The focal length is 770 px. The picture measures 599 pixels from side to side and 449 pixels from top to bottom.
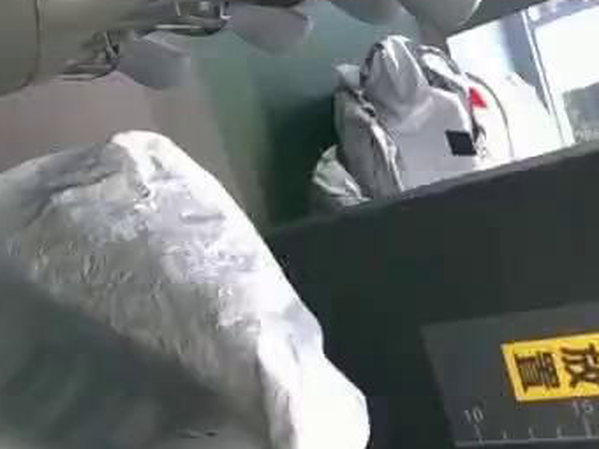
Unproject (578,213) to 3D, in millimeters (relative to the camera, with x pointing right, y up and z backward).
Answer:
(91, 3, -255)

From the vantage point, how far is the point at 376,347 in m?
0.31

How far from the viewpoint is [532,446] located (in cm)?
28.1

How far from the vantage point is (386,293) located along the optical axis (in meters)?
0.30

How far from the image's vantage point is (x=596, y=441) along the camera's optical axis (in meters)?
0.27

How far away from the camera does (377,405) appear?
0.31 metres

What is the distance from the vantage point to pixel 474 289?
279 millimetres

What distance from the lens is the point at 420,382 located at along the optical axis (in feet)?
0.98

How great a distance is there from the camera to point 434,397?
0.30 meters

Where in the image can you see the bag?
(115, 317)
